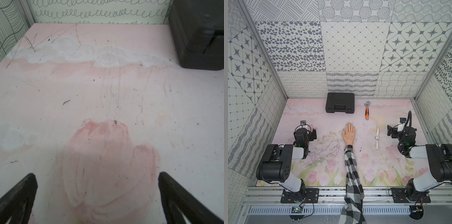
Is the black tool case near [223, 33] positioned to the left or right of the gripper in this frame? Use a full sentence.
To grasp the black tool case near [223, 33], the jaws have to slide right.
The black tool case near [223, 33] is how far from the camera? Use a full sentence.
Along the camera's viewing axis, the black tool case near [223, 33] is 0.172 m out.
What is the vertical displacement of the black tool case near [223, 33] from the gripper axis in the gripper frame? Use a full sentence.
In the gripper's frame, the black tool case near [223, 33]'s up/down displacement from the approach line is 0.098 m up.
